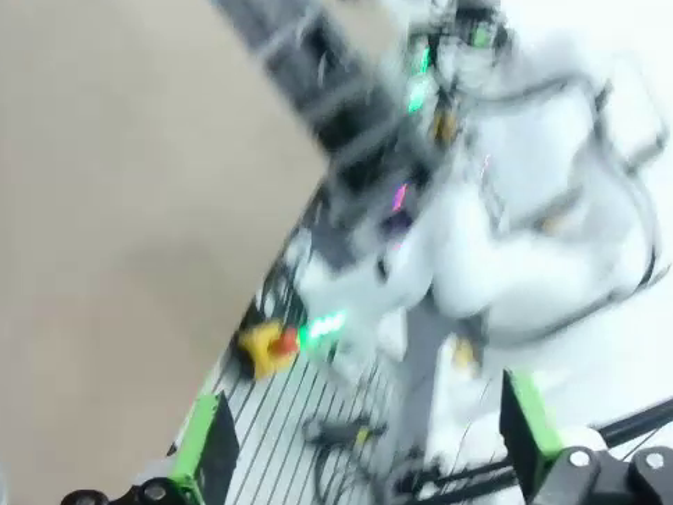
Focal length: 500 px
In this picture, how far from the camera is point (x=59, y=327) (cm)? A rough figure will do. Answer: Around 45 centimeters.
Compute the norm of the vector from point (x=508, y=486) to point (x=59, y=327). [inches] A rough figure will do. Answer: Roughly 23 inches in a straight line.
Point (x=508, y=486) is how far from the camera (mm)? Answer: That's 619 millimeters.
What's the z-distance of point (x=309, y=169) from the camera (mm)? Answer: Point (x=309, y=169) sits about 1012 millimeters away.
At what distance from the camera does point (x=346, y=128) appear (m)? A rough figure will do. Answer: 2.75 meters.
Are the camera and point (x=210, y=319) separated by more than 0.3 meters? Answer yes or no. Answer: Yes.
